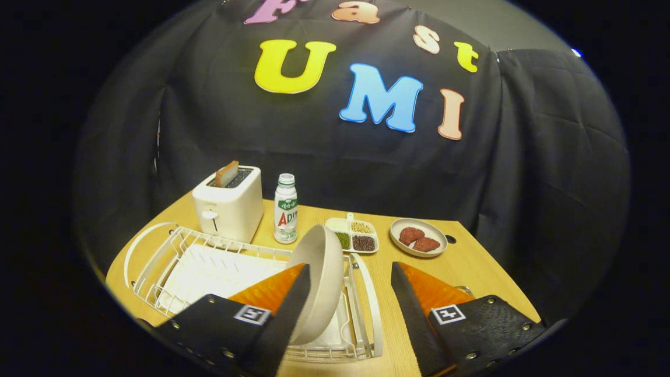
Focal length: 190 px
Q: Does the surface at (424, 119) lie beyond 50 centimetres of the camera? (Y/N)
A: Y
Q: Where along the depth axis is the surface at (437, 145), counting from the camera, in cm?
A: 80.1 centimetres
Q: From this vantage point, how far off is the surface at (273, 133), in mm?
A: 736 millimetres
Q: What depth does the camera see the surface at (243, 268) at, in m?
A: 0.326 metres
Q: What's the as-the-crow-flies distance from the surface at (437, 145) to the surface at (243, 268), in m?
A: 0.931 metres
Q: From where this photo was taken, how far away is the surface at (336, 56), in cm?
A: 64.9 centimetres
